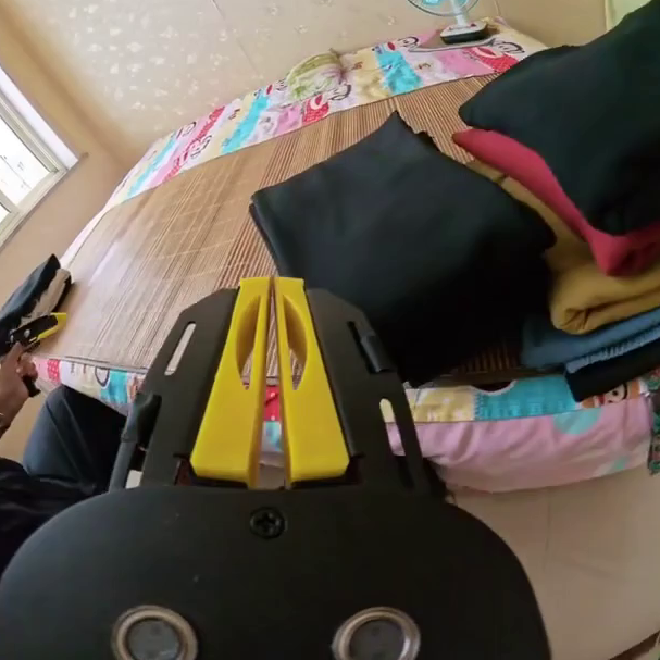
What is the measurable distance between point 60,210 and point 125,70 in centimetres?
98.9

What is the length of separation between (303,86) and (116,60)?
1285 millimetres

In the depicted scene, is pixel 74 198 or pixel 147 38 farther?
pixel 74 198

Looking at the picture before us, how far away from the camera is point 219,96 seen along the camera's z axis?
1295 mm

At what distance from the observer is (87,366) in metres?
0.497

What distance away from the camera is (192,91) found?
126.2cm

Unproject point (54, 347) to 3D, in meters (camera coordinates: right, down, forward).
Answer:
(-0.726, 0.074, 0.604)

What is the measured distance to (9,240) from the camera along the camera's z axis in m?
1.030

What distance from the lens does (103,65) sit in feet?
3.405

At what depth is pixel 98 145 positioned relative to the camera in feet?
4.839

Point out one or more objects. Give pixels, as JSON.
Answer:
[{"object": "black pants", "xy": [397, 245]}, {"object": "patchwork sheet", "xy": [495, 419]}]

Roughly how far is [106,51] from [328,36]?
134.5 cm

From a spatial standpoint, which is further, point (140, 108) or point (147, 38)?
point (140, 108)

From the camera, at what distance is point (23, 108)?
0.945m

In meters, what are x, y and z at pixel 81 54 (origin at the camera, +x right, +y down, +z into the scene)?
(-1.451, -1.682, 0.933)

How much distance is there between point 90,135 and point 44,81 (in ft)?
1.896

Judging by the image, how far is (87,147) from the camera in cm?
140.2
